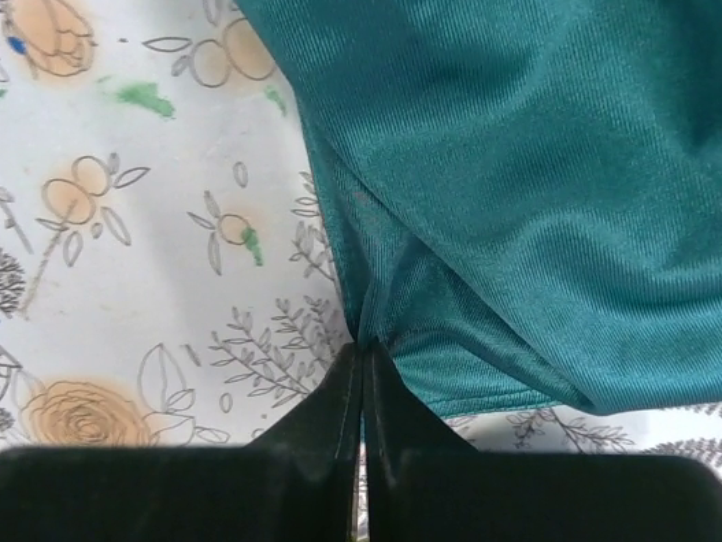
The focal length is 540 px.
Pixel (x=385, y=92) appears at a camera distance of 11.9 cm.
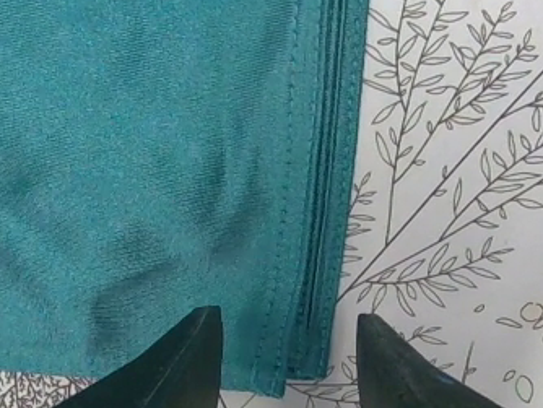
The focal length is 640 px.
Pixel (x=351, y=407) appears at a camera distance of 17.8 cm.
